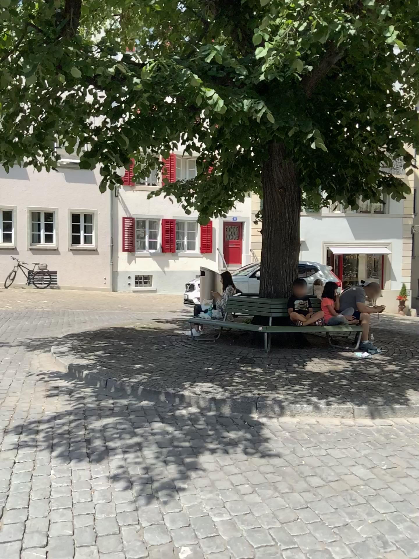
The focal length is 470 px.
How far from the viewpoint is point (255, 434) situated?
369 cm

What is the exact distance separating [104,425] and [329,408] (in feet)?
6.53

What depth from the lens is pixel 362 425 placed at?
12.5ft

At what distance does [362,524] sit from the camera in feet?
8.30

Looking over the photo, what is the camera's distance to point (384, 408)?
4148 millimetres

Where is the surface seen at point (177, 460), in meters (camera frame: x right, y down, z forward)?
(-0.23, 1.26, 3.21)

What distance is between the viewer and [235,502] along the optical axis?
271 centimetres

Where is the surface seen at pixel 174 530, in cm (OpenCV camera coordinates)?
(-19, 132, 243)

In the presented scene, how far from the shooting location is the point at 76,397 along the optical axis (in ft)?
14.8

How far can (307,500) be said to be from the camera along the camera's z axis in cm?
274

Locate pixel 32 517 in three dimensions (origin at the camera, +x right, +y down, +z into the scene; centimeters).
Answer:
(-96, 130, 252)

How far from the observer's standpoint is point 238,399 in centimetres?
448

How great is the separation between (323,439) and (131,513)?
1661 millimetres

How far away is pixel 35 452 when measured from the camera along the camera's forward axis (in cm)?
334
